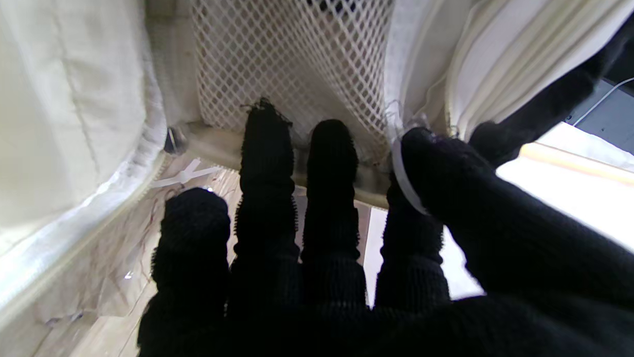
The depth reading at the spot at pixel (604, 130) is 278.4 cm.
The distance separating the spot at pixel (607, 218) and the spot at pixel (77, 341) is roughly 105.6 cm.
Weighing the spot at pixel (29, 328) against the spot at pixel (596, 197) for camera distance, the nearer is the spot at pixel (29, 328).
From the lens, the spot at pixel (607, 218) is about 72.7 cm away.
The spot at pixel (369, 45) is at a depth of 8.2 cm.
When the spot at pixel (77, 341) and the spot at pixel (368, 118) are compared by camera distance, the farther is the spot at pixel (77, 341).
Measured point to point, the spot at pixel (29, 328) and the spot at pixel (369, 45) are 15.7 cm apart.
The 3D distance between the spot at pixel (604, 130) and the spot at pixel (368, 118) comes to 395.3 cm.
